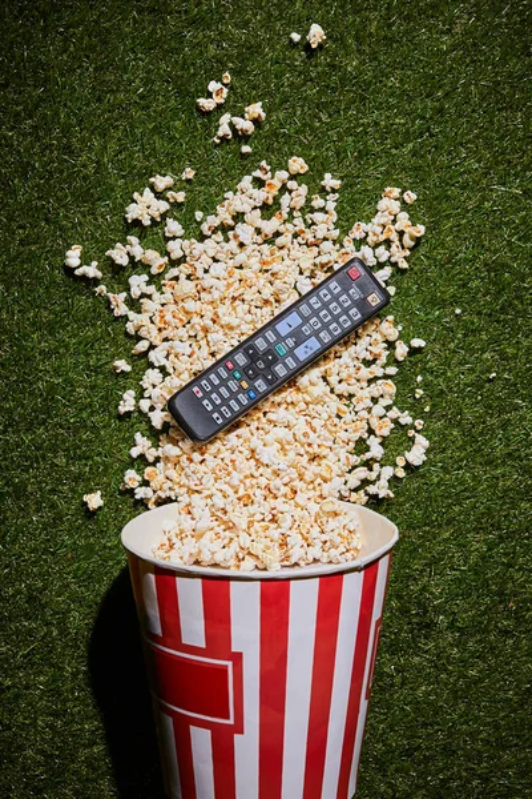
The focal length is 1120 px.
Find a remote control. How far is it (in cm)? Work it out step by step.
Position in the image: (277, 352)
Endpoints: (178, 424), (373, 277)
Apparent size = √((373 − 178)² + (424 − 277)²) = 244 px
Physical size ≈ 19.7 cm
Depth = focal length × physical size / apparent size = 1120 × 19.7 / 244 = 90.4 cm
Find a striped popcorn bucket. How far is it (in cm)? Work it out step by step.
Position in the image: (261, 666)
Endpoints: (256, 573), (266, 797)
Apparent size = √((266 − 256)² + (797 − 573)²) = 224 px
Physical size ≈ 16.1 cm
Depth = focal length × physical size / apparent size = 1120 × 16.1 / 224 = 80.5 cm
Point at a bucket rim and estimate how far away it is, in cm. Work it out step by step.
Position in the image: (265, 573)
Endpoints: (129, 551), (395, 543)
Apparent size = √((395 − 129)² + (551 − 543)²) = 266 px
Physical size ≈ 18.6 cm
Depth = focal length × physical size / apparent size = 1120 × 18.6 / 266 = 78.3 cm
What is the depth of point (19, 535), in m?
0.976
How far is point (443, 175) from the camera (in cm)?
95.9
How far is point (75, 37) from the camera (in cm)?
94.8
